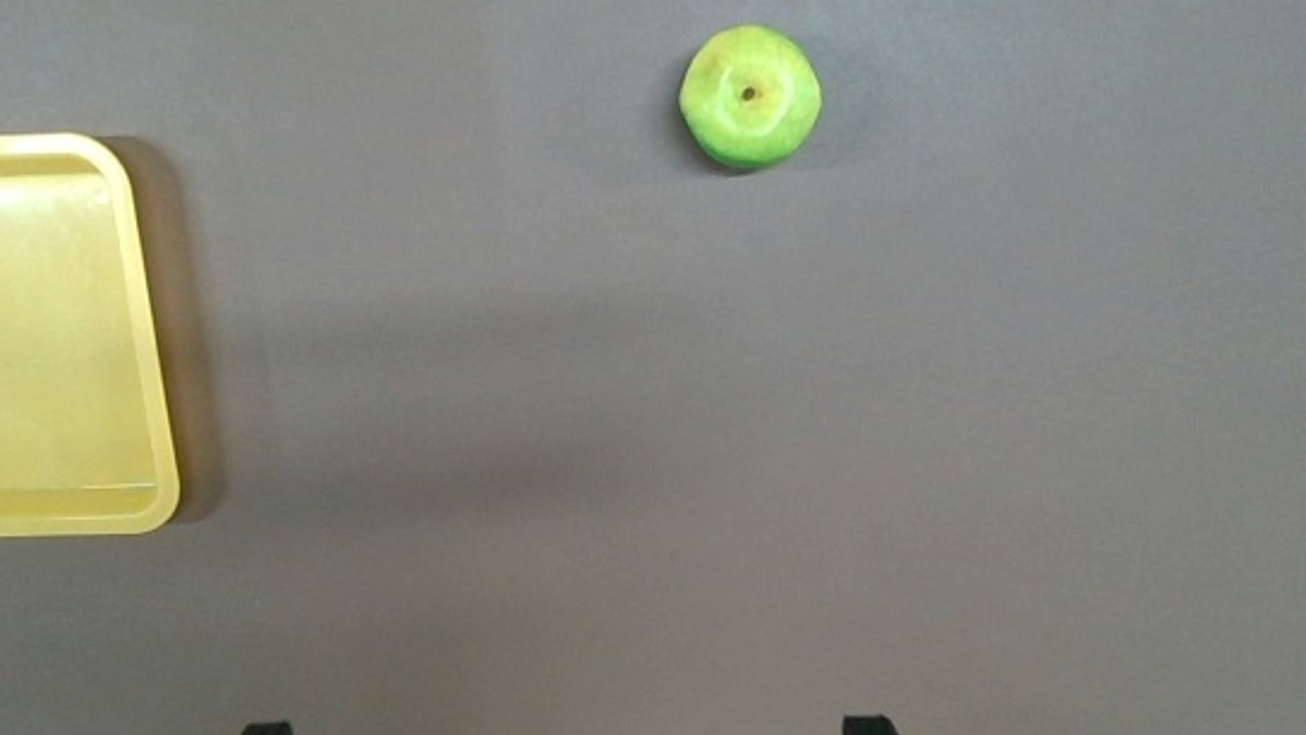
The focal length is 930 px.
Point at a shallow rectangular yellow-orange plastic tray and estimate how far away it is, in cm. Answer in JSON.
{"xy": [10, 372], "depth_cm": 63.2}
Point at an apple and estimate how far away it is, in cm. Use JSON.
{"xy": [751, 96], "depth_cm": 51.6}
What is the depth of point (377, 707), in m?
0.69
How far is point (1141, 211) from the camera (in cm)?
57.5
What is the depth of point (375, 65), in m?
0.57
